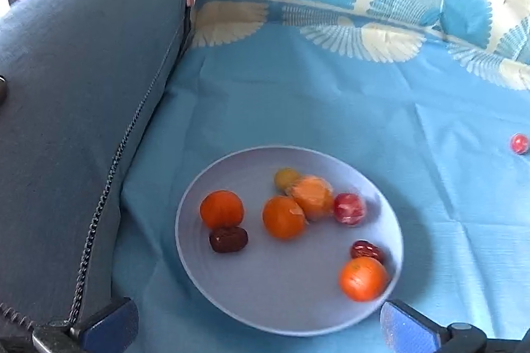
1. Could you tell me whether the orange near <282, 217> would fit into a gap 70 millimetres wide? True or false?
true
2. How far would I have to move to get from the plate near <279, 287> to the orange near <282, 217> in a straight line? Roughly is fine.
approx. 60 millimetres
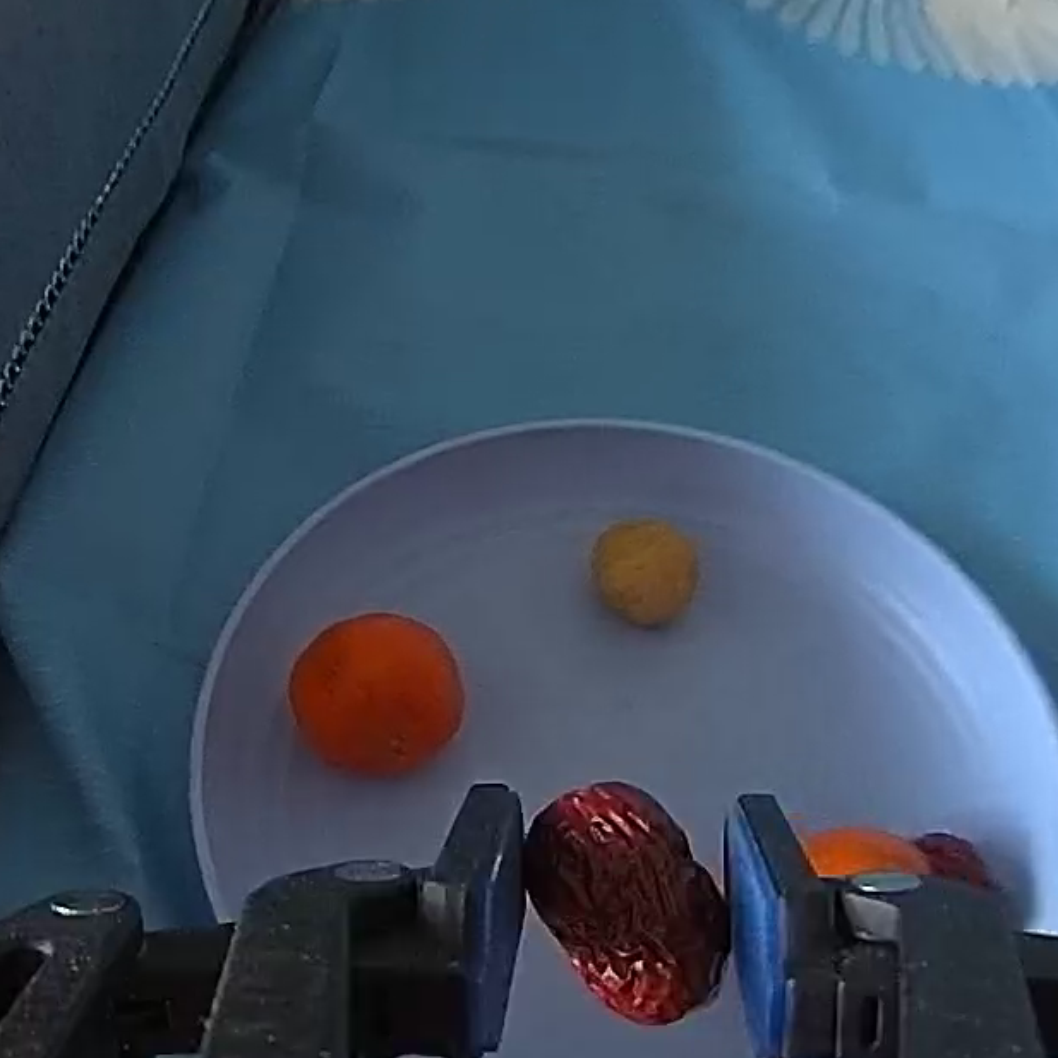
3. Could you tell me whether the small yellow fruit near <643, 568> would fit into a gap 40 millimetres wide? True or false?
true
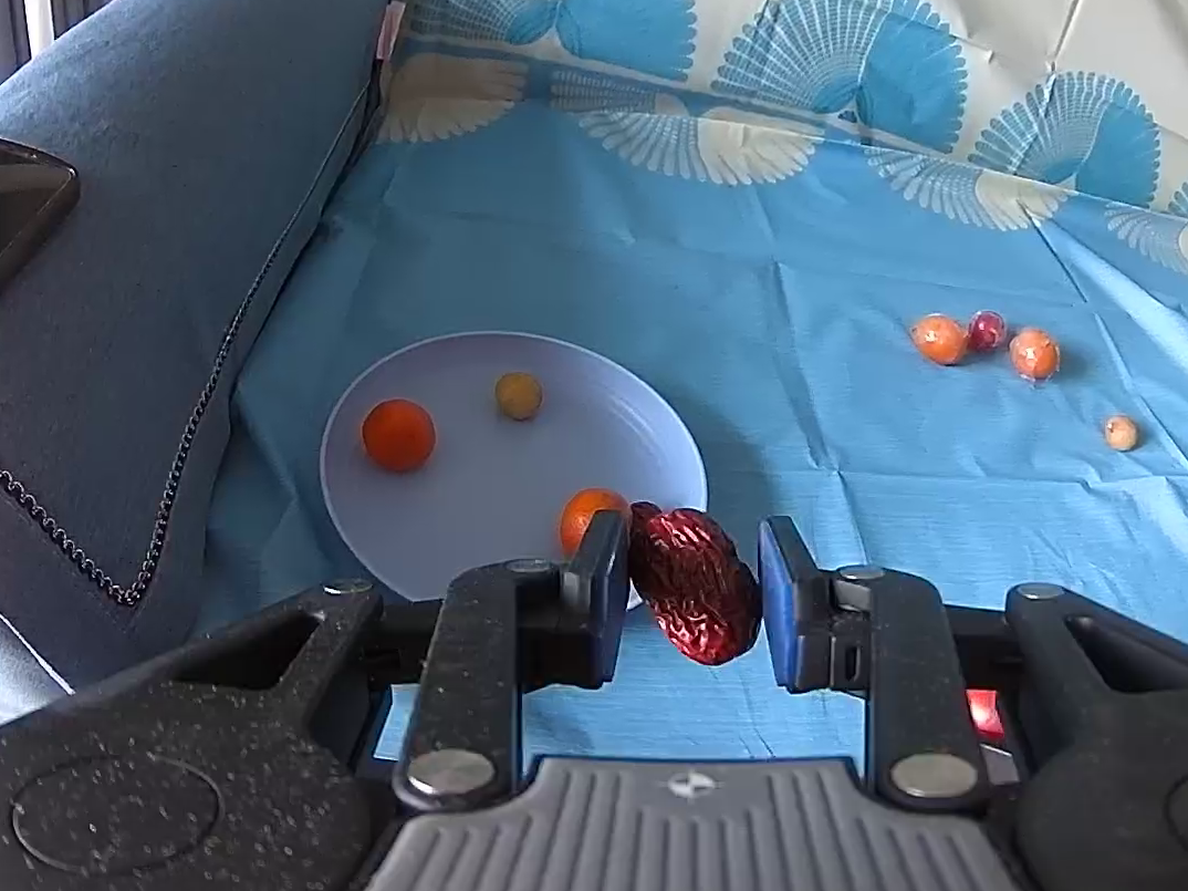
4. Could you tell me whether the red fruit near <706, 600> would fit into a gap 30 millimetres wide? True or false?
true
